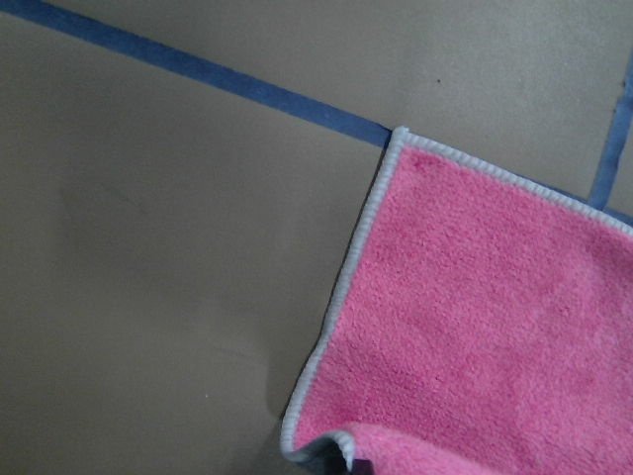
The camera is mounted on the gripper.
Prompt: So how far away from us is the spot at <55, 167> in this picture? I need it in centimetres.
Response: 20.5

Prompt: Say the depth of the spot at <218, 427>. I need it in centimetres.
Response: 21.1

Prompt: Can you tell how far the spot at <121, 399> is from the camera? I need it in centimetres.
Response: 20.7

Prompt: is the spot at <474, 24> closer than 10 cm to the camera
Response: no

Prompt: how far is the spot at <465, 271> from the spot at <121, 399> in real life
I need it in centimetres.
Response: 16.8

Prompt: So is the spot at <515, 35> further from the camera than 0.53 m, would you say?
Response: no

